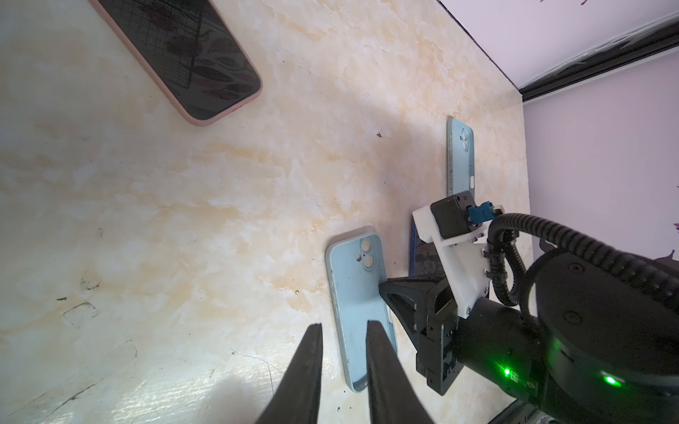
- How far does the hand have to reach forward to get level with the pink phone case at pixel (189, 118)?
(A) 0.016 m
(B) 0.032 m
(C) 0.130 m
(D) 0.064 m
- (C)
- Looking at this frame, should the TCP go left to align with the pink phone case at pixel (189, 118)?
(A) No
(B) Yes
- (B)
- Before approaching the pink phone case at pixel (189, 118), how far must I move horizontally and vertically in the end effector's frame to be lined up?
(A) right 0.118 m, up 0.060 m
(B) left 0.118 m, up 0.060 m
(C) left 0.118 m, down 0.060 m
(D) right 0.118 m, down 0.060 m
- (B)
